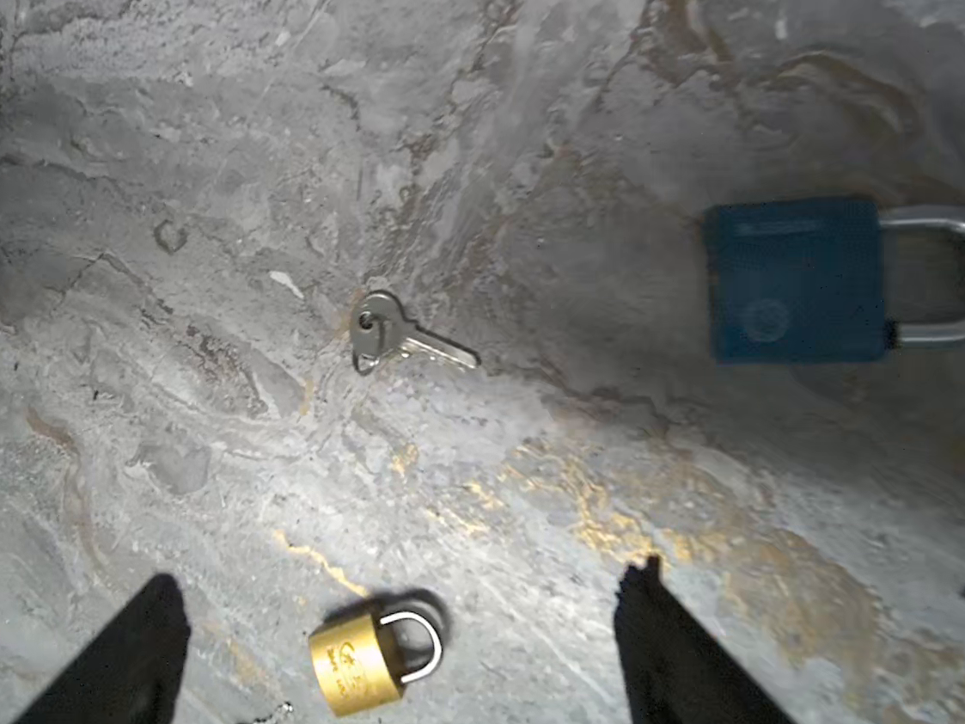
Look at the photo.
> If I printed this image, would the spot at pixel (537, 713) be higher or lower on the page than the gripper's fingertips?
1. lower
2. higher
1
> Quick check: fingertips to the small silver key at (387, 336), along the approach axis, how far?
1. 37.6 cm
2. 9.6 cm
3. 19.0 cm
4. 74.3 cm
2
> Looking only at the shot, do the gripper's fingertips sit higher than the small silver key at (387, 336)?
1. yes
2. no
2
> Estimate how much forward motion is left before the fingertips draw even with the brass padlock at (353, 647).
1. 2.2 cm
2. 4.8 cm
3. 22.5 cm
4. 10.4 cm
2
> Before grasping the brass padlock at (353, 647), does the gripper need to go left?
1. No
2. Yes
2
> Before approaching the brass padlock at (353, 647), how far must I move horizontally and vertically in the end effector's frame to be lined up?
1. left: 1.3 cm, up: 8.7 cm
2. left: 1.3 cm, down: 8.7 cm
2
